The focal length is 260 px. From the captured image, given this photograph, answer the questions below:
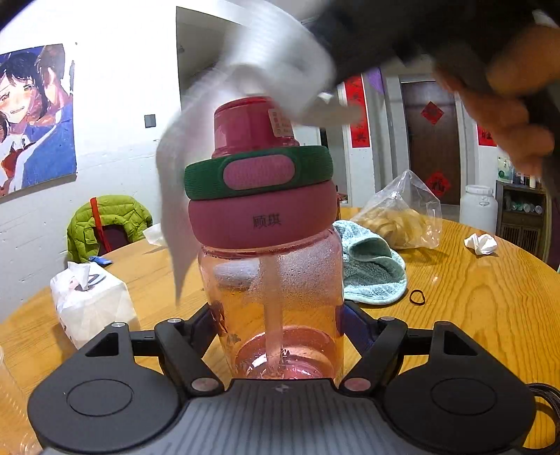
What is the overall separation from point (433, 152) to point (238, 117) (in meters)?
3.90

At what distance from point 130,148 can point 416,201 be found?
187.9cm

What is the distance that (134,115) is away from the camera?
5.006 feet

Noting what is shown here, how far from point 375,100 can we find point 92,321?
10.983 feet

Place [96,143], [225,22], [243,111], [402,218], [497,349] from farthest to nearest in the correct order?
[225,22], [96,143], [402,218], [497,349], [243,111]

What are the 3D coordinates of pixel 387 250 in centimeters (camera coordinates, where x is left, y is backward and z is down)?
(-14.1, -34.8, 1.3)

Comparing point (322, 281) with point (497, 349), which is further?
point (497, 349)

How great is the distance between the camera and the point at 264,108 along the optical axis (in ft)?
0.29

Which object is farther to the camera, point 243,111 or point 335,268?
point 335,268

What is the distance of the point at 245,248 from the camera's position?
0.10 m

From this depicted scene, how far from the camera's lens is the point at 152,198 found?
174.0 cm

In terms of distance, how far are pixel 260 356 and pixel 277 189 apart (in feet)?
0.24

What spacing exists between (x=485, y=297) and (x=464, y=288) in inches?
1.39

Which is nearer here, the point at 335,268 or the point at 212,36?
the point at 335,268

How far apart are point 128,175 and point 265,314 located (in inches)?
75.29

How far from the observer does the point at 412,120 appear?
3.16 metres

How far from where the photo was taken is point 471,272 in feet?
1.05

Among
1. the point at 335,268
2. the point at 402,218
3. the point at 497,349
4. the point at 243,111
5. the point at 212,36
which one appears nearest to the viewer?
the point at 243,111

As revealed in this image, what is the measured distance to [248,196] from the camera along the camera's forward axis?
90 mm

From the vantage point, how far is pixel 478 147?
180.8 cm

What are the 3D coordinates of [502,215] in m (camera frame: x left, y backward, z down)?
(-1.652, -1.492, -0.193)

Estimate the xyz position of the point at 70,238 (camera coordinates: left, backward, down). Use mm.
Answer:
(1325, -1182, -14)

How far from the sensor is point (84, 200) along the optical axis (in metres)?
1.32
